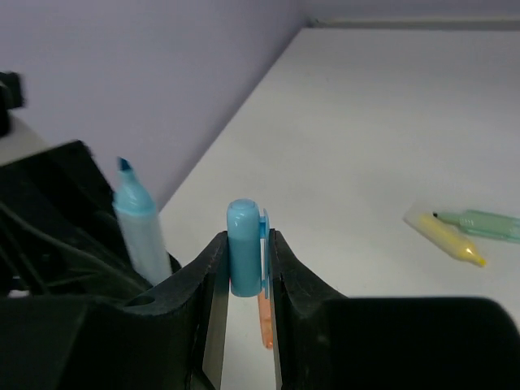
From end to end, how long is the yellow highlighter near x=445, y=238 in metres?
about 0.105 meters
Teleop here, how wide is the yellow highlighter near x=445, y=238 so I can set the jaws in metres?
about 0.029 meters
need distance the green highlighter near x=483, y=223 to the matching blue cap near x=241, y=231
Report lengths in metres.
about 0.345 meters
